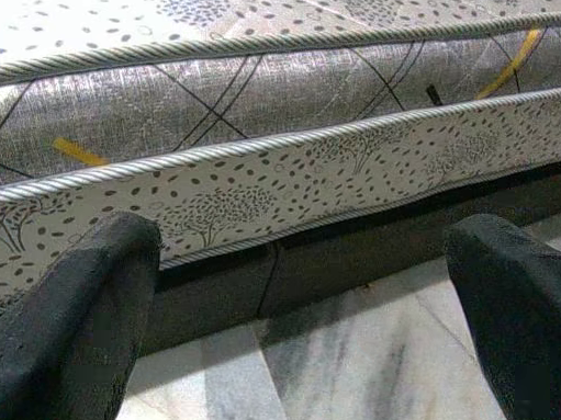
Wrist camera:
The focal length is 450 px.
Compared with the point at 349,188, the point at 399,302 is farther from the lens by 26.7 centimetres.
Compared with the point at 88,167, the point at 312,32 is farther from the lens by 4.6 centimetres.
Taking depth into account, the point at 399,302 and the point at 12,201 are 56.6 centimetres apart.
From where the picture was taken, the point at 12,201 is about 26.4 centimetres away.
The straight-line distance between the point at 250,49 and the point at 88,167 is 13.2 centimetres.
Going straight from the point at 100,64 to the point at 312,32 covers 15.2 centimetres.
